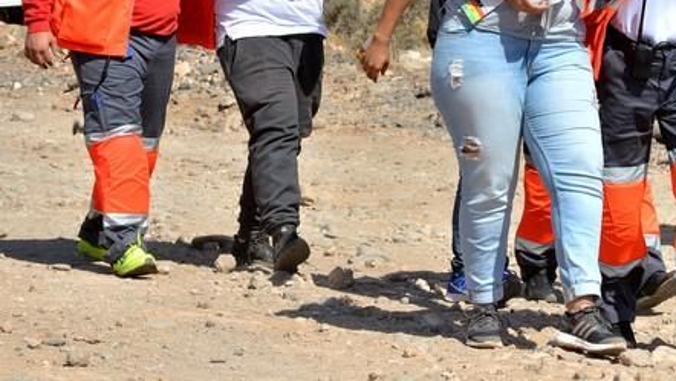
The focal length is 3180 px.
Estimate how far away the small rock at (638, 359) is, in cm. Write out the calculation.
Edges: (619, 357), (654, 359)
Real size ≈ 11.6 cm
Size in the image = sqrt((654 - 619)^2 + (359 - 357)^2) = 35 px
Depth = focal length * real size / size in the image = 3180 * 11.6 / 35 = 1053.9 cm
